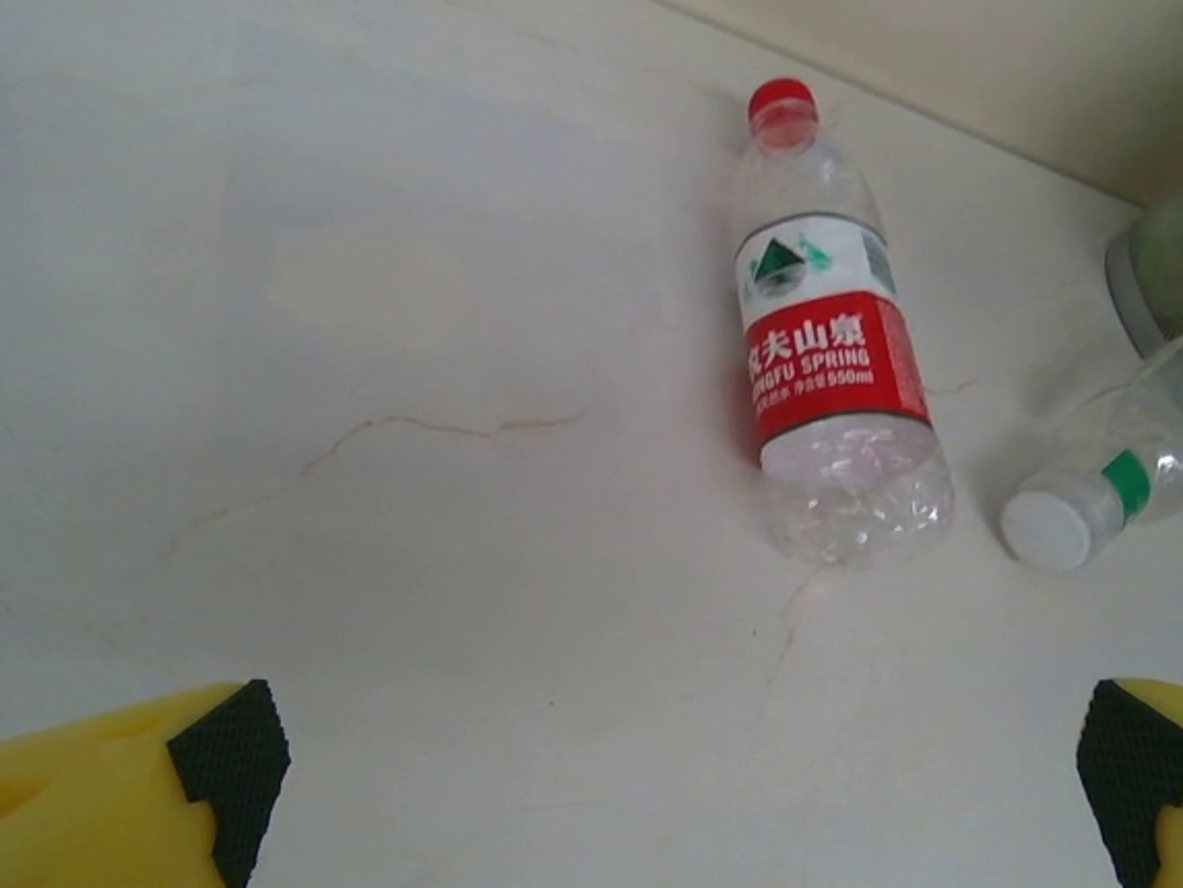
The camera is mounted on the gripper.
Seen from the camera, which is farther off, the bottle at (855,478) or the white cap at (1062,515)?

the white cap

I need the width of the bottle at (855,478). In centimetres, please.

5.7cm

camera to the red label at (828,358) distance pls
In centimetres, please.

28.5cm

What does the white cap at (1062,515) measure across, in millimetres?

46mm

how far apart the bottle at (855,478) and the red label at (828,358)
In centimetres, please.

4.4cm

